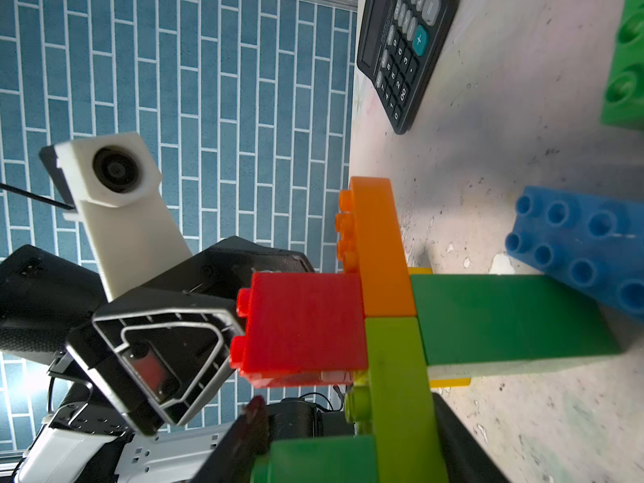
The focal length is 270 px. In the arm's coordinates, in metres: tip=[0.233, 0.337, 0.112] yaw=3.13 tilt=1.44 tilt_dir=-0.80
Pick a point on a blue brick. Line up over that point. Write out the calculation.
Blue brick: pixel (638, 255)
Where the gripper would land: (585, 398)
Error right in the picture: about 0.043 m
Error up in the picture: about 0.044 m
Picture right, in the arm's axes = (cos(yaw), sin(yaw)) = (cos(3.13), sin(3.13)) = (-1.000, 0.012)
Picture up, in the arm's axes = (-sin(yaw), cos(yaw)) = (-0.012, -1.000)
Move = error right * picture right + error up * picture up = 0.043 * (-1.000, 0.012) + 0.044 * (-0.012, -1.000) = (-0.044, -0.043) m
Target = tip + move = (0.233, 0.337) + (-0.044, -0.043) = (0.189, 0.294) m
Length of the move = sqrt((-0.044)^2 + (-0.043)^2) = 0.062 m
Already lined up (within 0.02 m)? 0.062 >= 0.02, so no
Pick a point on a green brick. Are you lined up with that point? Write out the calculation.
Green brick: pixel (498, 324)
Where the gripper would land: (585, 398)
Error right in the picture: about 0.014 m, after correcting for the viewing angle (in raw pixels, the point is left of the landing spot)
Error up in the picture: about 0.026 m
Picture right, in the arm's axes = (cos(yaw), sin(yaw)) = (cos(3.13), sin(3.13)) = (-1.000, 0.012)
Picture up, in the arm's axes = (-sin(yaw), cos(yaw)) = (-0.012, -1.000)
Move = error right * picture right + error up * picture up = 0.014 * (-1.000, 0.012) + 0.026 * (-0.012, -1.000) = (-0.014, -0.026) m
Target = tip + move = (0.233, 0.337) + (-0.014, -0.026) = (0.219, 0.311) m
Length of the move = sqrt((-0.014)^2 + (-0.026)^2) = 0.030 m
Lined up (within 0.02 m)? 0.030 >= 0.02, so no
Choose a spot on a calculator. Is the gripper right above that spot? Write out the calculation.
Calculator: pixel (404, 29)
Where the gripper would land: (585, 398)
Error right in the picture: about -0.074 m
Error up in the picture: about 0.296 m
Picture right, in the arm's axes = (cos(yaw), sin(yaw)) = (cos(3.13), sin(3.13)) = (-1.000, 0.012)
Picture up, in the arm's axes = (-sin(yaw), cos(yaw)) = (-0.012, -1.000)
Move = error right * picture right + error up * picture up = -0.074 * (-1.000, 0.012) + 0.296 * (-0.012, -1.000) = (0.070, -0.297) m
Target = tip + move = (0.233, 0.337) + (0.070, -0.297) = (0.303, 0.040) m
Length of the move = sqrt(0.070^2 + (-0.297)^2) = 0.305 m
Lined up (within 0.02 m)? 0.305 >= 0.02, so no
